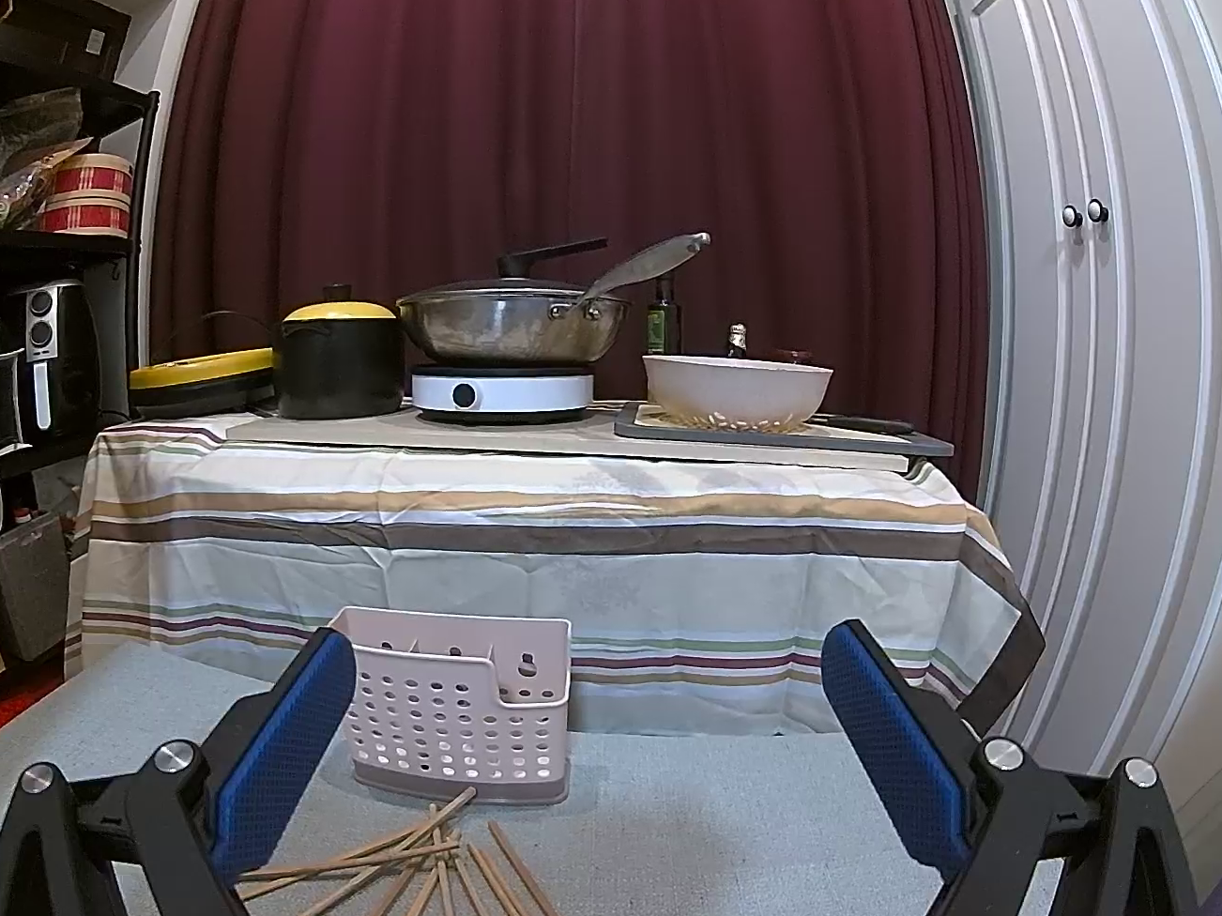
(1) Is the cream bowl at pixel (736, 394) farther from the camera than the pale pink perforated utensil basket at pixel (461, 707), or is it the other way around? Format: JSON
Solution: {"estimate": "cream bowl"}
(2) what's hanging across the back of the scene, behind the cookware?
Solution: a dark red curtain
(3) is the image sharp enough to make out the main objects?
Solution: Yes, the main objects are reasonably clear, though the picture is a bit grainy.
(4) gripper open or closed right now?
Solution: open, jaws wide apart
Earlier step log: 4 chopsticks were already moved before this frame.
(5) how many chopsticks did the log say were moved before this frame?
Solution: The log said 4 chopsticks had been moved.
